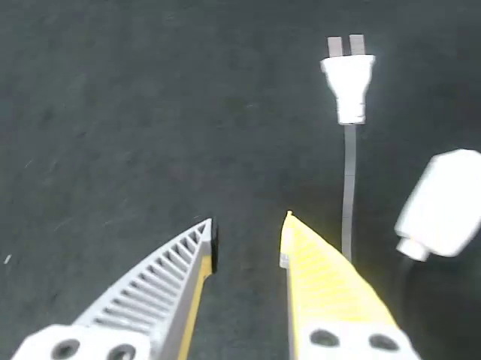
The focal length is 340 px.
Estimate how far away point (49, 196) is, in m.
0.21
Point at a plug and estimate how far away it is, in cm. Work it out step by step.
Position in the image: (348, 73)
Edge pixels: (327, 79), (370, 79)
Apparent size = 370 - 327 = 43 px
Real size ≈ 2.6 cm
Depth = focal length * real size / apparent size = 340 * 2.6 / 43 = 20.6 cm
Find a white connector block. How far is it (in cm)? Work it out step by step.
Position in the image: (440, 217)
Edge pixels: (417, 259), (477, 152)
Apparent size = sqrt((477 - 417)^2 + (259 - 152)^2) = 123 px
Real size ≈ 5.7 cm
Depth = focal length * real size / apparent size = 340 * 5.7 / 123 = 15.8 cm
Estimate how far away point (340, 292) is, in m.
0.09
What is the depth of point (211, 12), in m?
0.23
